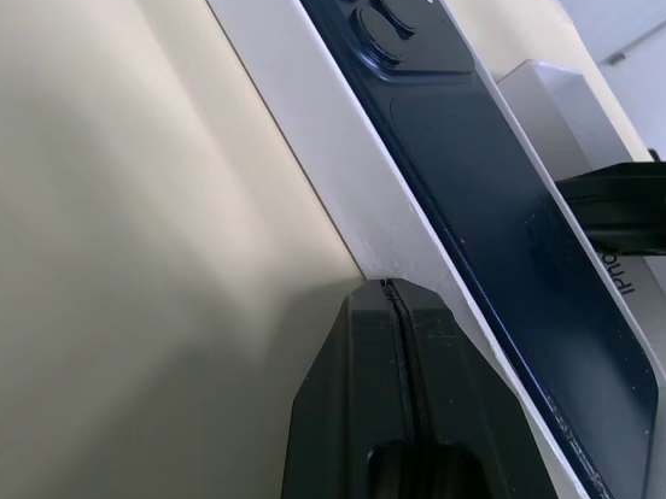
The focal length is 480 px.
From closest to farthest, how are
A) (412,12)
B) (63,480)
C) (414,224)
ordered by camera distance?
(63,480)
(414,224)
(412,12)

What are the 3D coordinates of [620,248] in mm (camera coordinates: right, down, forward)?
(100, 0, 162)

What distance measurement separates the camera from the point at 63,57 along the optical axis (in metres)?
0.09

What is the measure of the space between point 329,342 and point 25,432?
0.04 metres

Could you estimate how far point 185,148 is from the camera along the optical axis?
0.10 meters

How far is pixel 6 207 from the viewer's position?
0.234 feet

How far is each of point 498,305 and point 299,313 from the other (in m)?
0.04

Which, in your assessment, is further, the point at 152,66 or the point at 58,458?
the point at 152,66

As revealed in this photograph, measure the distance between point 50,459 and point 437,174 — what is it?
8.2cm

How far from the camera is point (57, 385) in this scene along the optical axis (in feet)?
0.22

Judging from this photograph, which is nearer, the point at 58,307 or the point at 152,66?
the point at 58,307

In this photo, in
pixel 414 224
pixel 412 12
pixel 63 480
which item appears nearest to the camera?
pixel 63 480

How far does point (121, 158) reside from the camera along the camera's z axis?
3.37 inches

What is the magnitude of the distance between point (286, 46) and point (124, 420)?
7.9 centimetres

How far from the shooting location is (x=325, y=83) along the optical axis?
0.10 metres

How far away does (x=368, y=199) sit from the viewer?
10.0 centimetres

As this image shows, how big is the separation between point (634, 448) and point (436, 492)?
7.3 centimetres

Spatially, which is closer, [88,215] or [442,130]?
[88,215]

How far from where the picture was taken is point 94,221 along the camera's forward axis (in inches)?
3.08

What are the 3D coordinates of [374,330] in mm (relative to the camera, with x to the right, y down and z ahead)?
(7, 13, 74)

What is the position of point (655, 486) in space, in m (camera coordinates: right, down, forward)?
(0.074, 0.054, 0.105)

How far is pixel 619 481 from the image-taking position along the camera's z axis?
95mm
